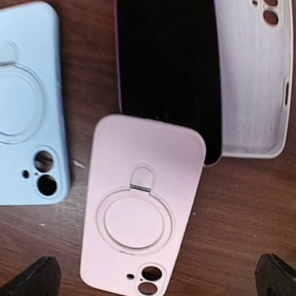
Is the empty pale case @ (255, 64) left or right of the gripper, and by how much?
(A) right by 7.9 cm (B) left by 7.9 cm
(A)
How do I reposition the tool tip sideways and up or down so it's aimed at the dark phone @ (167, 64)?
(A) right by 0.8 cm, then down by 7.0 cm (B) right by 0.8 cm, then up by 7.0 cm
(B)
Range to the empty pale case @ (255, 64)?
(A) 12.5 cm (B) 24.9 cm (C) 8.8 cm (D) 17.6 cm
(D)
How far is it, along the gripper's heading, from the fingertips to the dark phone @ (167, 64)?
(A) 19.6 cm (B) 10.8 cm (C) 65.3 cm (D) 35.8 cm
(B)
